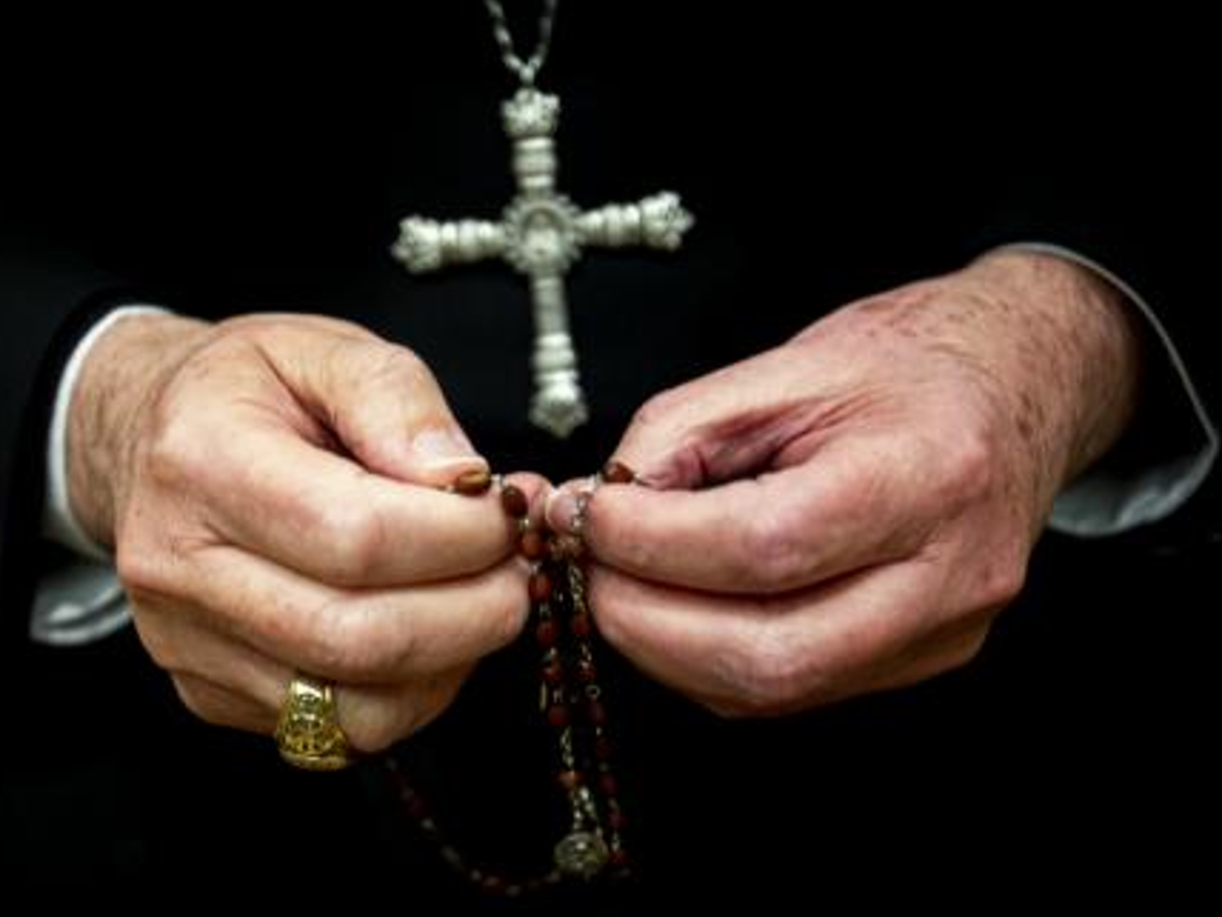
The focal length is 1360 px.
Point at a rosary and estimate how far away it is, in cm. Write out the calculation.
Position in the image: (558, 704)
Edges: (546, 887), (609, 464)
Size in the image = √((609 − 546)² + (887 − 464)²) = 428 px
Physical size ≈ 10.5 cm
Distance from the camera = focal length × physical size ÷ size in the image = 1360 × 10.5 ÷ 428 = 33.4 cm
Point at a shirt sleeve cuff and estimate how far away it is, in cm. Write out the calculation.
Position in the image: (89, 572)
Edges: (72, 644), (101, 318)
Size in the image = √((101 − 72)² + (644 − 318)²) = 327 px
Physical size ≈ 9.9 cm
Distance from the camera = focal length × physical size ÷ size in the image = 1360 × 9.9 ÷ 327 = 41.2 cm
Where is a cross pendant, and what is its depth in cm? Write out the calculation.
Position in the image: (543, 247)
Edges: (529, 89), (561, 435)
Size in the image = √((561 − 529)² + (435 − 89)²) = 347 px
Physical size ≈ 9.5 cm
Distance from the camera = focal length × physical size ÷ size in the image = 1360 × 9.5 ÷ 347 = 37.2 cm
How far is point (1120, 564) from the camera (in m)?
0.422
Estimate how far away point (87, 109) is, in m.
0.397
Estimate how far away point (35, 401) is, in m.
0.360
